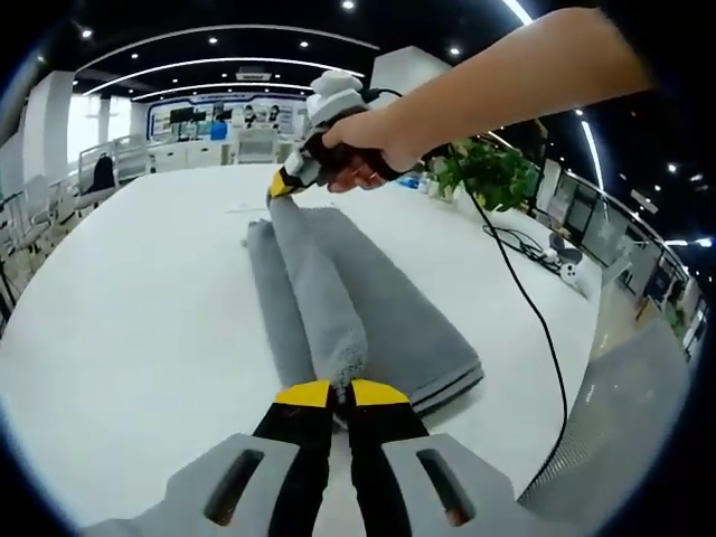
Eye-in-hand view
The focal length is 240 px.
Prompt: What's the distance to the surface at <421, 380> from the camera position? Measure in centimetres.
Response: Approx. 15.9 centimetres

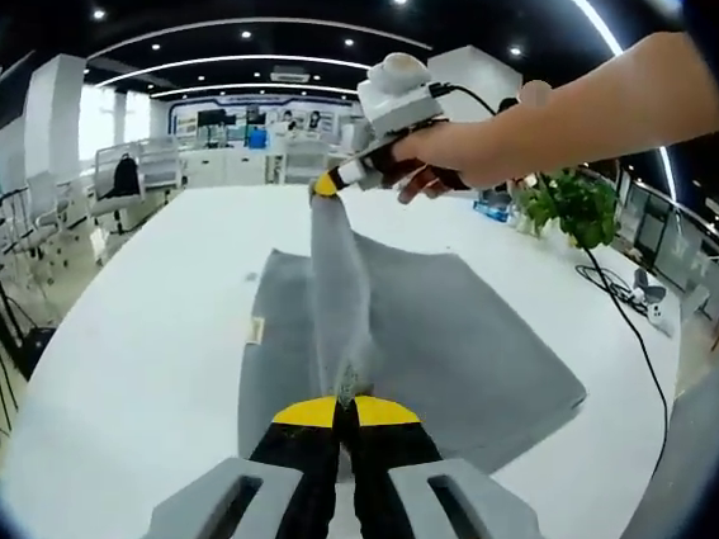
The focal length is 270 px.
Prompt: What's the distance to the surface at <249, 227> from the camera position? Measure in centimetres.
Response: Approx. 53.0 centimetres

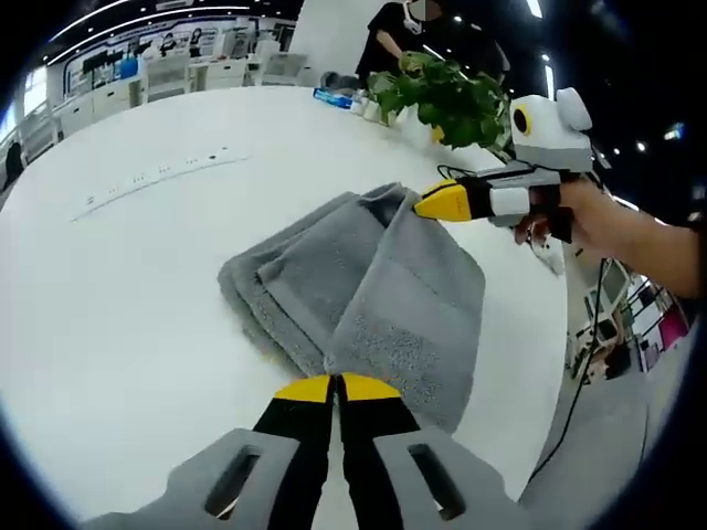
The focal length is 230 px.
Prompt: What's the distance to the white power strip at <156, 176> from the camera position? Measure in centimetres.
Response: Approx. 22.0 centimetres

